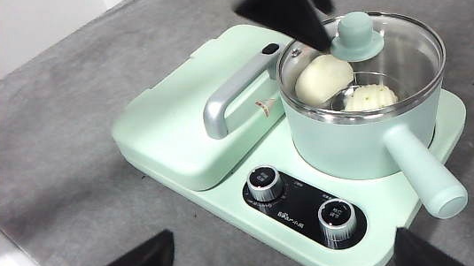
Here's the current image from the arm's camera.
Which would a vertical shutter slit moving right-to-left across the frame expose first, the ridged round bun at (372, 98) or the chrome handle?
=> the ridged round bun
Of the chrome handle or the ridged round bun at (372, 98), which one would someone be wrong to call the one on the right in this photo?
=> the chrome handle
